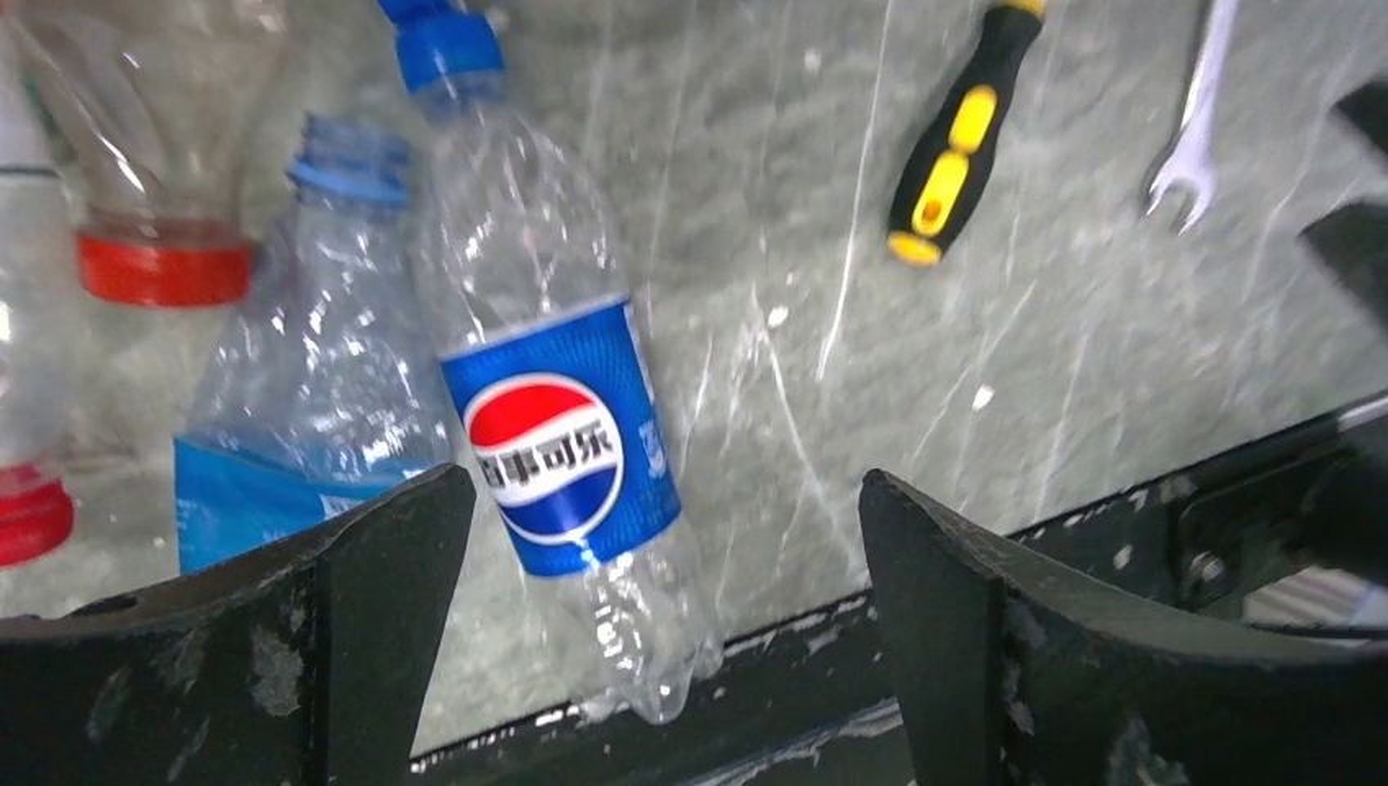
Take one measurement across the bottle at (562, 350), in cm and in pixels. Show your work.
Actual size ≈ 6.0 cm
Opposite edges: (447, 381), (634, 332)
Apparent size = √((634 − 447)² + (381 − 332)²) = 193 px
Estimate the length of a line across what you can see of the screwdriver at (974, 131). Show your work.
Actual size ≈ 2.3 cm
Opposite edges: (938, 113), (995, 142)
Apparent size = √((995 − 938)² + (142 − 113)²) = 64 px
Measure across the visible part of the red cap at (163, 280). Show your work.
Actual size ≈ 1.6 cm
Opposite edges: (162, 305), (165, 246)
Apparent size = √((165 − 162)² + (305 − 246)²) = 59 px
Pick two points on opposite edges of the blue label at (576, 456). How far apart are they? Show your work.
Actual size ≈ 7.4 cm
Opposite edges: (535, 333), (610, 558)
Apparent size = √((610 − 535)² + (558 − 333)²) = 237 px
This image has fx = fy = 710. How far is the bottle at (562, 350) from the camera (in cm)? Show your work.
Depth = focal length × actual size / apparent size = 710 × 6.0 / 193 = 22.1 cm
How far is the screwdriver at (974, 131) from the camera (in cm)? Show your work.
Depth = focal length × actual size / apparent size = 710 × 2.3 / 64 = 25.5 cm
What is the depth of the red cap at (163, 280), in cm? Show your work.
Depth = focal length × actual size / apparent size = 710 × 1.6 / 59 = 19.3 cm
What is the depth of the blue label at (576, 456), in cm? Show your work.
Depth = focal length × actual size / apparent size = 710 × 7.4 / 237 = 22.2 cm
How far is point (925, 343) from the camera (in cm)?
29.9
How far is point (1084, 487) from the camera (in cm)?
34.2
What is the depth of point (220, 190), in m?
0.20
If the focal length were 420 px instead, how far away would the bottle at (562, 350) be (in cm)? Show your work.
Depth = focal length × actual size / apparent size = 420 × 6.0 / 193 = 13.1 cm
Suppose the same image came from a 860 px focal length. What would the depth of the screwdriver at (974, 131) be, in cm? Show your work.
Depth = focal length × actual size / apparent size = 860 × 2.3 / 64 = 30.9 cm
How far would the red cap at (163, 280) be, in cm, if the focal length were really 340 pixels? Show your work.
Depth = focal length × actual size / apparent size = 340 × 1.6 / 59 = 9.2 cm
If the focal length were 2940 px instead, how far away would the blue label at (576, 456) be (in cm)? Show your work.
Depth = focal length × actual size / apparent size = 2940 × 7.4 / 237 = 91.8 cm
